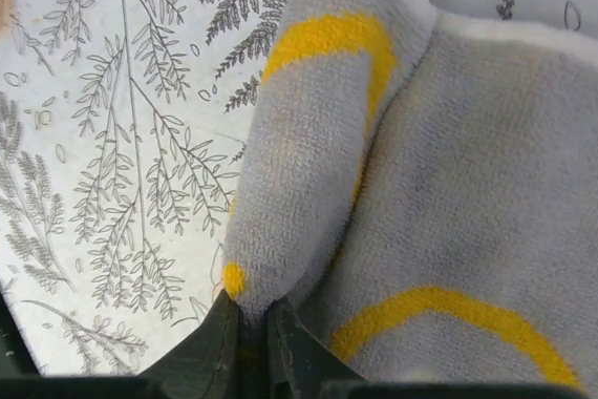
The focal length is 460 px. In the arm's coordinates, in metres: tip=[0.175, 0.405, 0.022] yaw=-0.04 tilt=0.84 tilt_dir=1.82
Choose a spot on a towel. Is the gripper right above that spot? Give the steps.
Towel: at (464, 216)
Where the gripper would land: (270, 288)
Error right in the picture ≈ 0.063 m
Error up in the picture ≈ 0.028 m
Picture right, in the arm's axes = (cos(yaw), sin(yaw)) = (cos(-0.04), sin(-0.04)) = (0.999, -0.040)
Picture up, in the arm's axes = (-sin(yaw), cos(yaw)) = (0.040, 0.999)
Move = error right × picture right + error up × picture up = 0.063 × (0.999, -0.040) + 0.028 × (0.040, 0.999) = (0.064, 0.025) m
New position = tip + move = (0.175, 0.405) + (0.064, 0.025) = (0.239, 0.430) m
Length of the move = √(0.064² + 0.025²) = 0.069 m
Lined up (within 0.02 m)? 0.069 ≥ 0.02, so no
